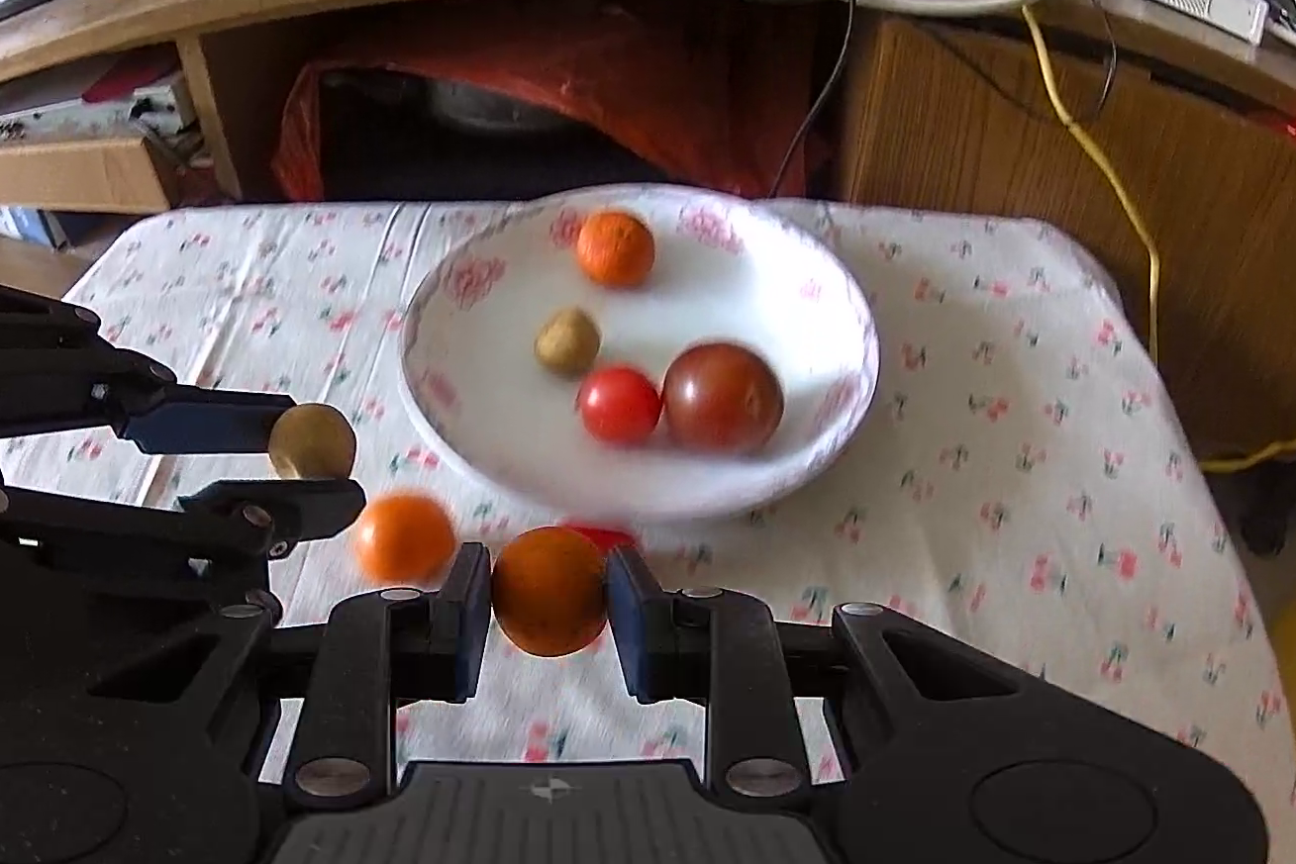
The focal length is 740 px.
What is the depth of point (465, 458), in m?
0.239
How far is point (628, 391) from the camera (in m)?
0.253
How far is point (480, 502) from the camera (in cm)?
26.3
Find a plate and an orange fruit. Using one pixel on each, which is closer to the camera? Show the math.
Plate: pixel (834, 444), depth ~ 22.8 cm
Orange fruit: pixel (548, 590), depth ~ 13.5 cm
Compare the depths: 13.5 < 22.8
Closer to the camera: orange fruit
